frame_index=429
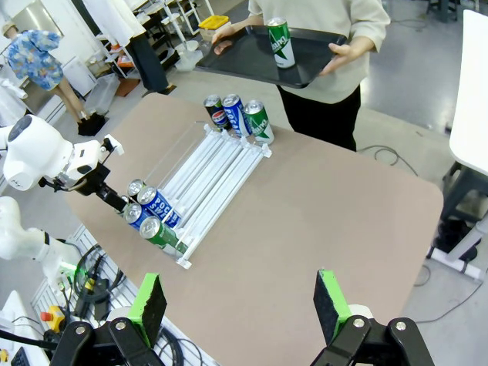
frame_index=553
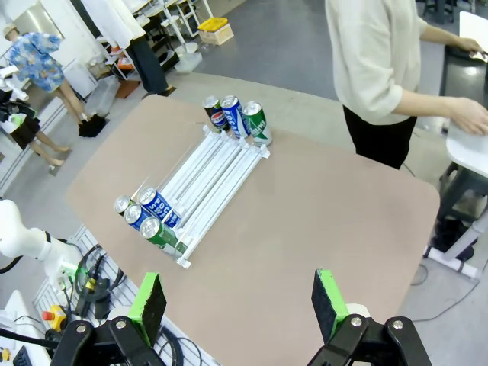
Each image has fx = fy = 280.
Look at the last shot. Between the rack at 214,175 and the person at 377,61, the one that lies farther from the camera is the rack.
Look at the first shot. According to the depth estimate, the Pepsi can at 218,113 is 0.78 m from the camera.
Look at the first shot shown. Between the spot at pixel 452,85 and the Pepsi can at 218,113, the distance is 2.15 m.
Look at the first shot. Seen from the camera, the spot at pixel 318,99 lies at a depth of 0.89 m.
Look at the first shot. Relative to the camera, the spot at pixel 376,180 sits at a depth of 0.62 m.
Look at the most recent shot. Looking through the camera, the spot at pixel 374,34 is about 0.48 m away.
